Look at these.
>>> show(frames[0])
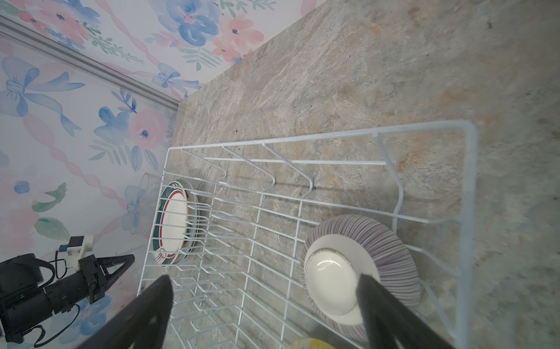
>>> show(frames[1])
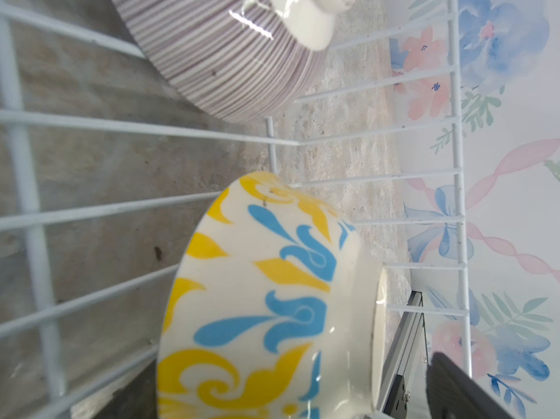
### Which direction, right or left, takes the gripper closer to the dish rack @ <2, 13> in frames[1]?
Left

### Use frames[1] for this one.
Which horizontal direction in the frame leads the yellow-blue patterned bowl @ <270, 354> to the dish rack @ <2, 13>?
Left

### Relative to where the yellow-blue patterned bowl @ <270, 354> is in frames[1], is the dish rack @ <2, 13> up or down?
Up

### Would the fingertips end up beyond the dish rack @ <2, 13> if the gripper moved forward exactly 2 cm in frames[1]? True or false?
False

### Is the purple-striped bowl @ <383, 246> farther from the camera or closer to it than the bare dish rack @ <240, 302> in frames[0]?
Closer

